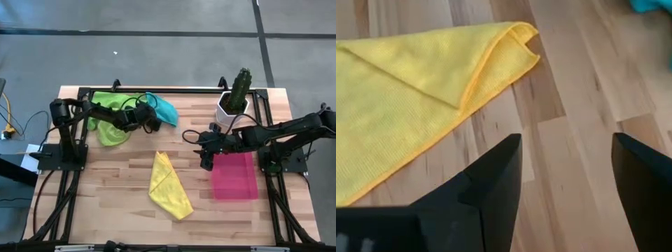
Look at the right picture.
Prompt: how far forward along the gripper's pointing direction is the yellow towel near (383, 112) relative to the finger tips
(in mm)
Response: The fingertips would draw level with the yellow towel near (383, 112) after a forward move of 154 millimeters.

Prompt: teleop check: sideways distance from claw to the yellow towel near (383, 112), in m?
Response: Measured left/right from the fingertips, the yellow towel near (383, 112) sits 0.159 meters to the left.

